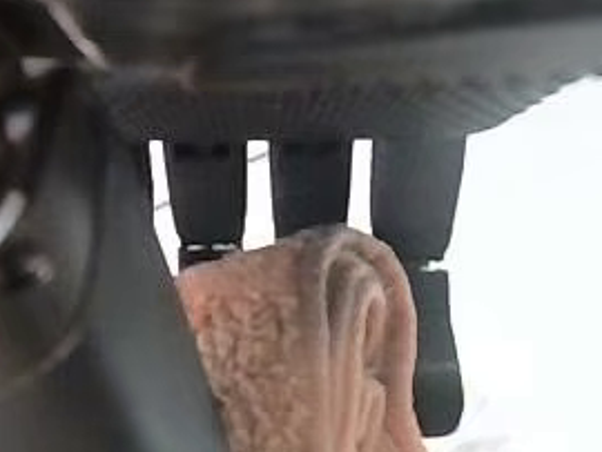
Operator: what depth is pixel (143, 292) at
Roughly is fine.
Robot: Pixel (143, 292) sits about 6 centimetres away.
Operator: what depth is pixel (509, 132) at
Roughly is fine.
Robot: Pixel (509, 132) sits about 20 centimetres away.
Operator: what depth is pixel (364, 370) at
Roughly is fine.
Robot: Pixel (364, 370) sits about 9 centimetres away.
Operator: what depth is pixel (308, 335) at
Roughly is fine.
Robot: Pixel (308, 335) sits about 8 centimetres away.
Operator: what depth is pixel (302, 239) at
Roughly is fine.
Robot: Pixel (302, 239) sits about 9 centimetres away.
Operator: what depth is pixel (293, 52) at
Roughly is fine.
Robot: Pixel (293, 52) sits about 6 centimetres away.
